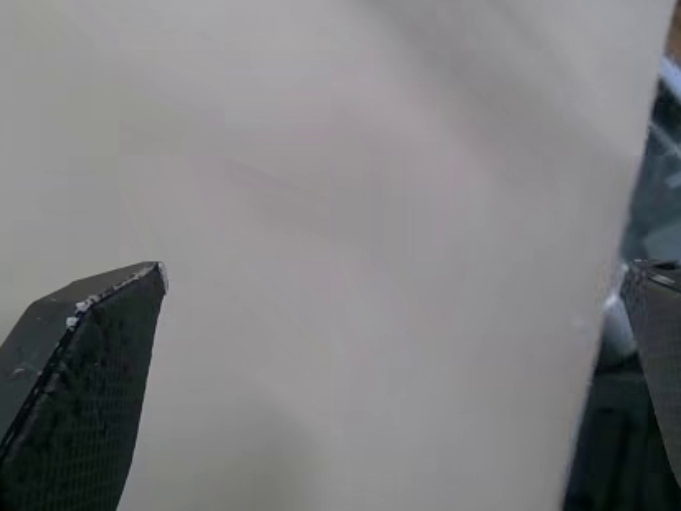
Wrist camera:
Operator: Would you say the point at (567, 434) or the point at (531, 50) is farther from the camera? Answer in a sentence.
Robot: It's the point at (531, 50).
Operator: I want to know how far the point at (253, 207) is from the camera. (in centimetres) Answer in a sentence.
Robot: The depth is 13.3 cm.
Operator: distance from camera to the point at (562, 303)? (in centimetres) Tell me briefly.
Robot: Estimated at 17.7 cm.
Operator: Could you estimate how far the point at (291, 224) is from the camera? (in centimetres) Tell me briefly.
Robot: Roughly 13.7 cm from the viewpoint.
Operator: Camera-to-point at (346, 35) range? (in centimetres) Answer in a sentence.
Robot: It's about 17.2 cm away.
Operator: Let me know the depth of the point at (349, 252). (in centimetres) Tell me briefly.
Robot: Roughly 14.3 cm.
